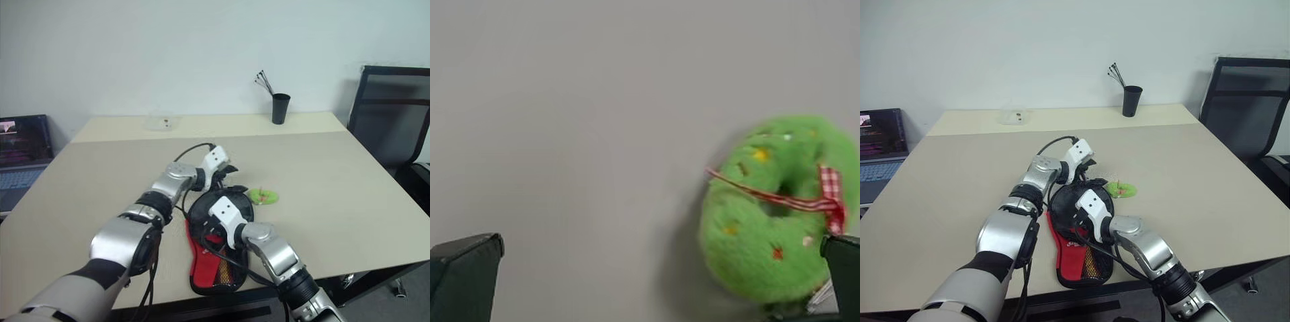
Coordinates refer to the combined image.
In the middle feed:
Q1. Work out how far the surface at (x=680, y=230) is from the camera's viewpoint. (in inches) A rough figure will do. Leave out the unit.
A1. 7

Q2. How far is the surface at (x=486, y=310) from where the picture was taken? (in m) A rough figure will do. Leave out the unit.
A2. 0.09

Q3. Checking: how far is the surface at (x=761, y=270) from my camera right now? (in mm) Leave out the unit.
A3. 148

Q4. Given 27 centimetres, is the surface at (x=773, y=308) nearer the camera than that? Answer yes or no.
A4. yes

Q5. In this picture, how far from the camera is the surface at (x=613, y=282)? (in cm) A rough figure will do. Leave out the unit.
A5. 17

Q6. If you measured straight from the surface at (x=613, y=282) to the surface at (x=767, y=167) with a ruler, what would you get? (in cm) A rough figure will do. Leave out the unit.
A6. 7

